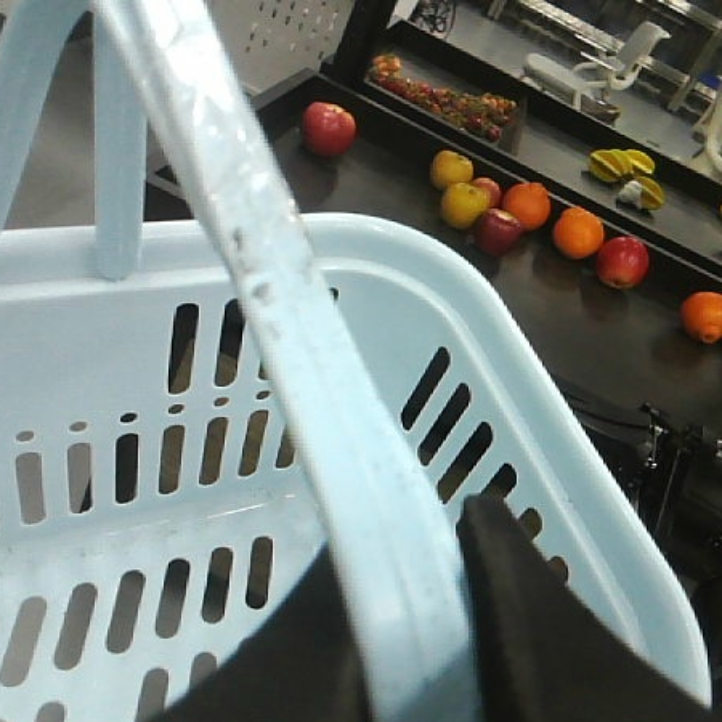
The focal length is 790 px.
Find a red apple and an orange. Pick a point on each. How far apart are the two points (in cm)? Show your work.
Red apple: pixel (623, 257), depth ~ 141.0 cm
Orange: pixel (580, 233), depth ~ 143.1 cm
Gap in the image plane ~ 8.6 cm
Depth gap = 143.1 - 141.0 = 2.1 cm
Straight-line distance = sqrt(gap in the image plane**2 + depth gap**2) = sqrt(8.6**2 + 2.1**2) = 8.9 cm
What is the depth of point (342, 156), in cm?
139.2
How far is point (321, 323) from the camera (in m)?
0.100
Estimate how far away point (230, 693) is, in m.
0.069
